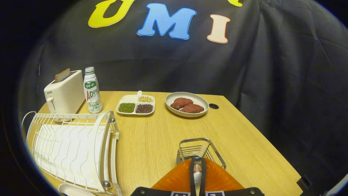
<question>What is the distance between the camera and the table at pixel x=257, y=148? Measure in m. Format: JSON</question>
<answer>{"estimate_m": 0.342}</answer>
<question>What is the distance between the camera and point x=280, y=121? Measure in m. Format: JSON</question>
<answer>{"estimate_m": 0.639}</answer>
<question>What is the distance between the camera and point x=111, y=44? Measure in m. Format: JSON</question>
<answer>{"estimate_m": 0.593}</answer>
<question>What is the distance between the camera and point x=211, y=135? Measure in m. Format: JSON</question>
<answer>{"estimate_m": 0.415}</answer>
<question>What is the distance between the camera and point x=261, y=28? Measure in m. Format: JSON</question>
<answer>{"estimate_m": 0.679}</answer>
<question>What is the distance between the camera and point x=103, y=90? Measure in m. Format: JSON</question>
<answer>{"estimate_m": 0.726}</answer>
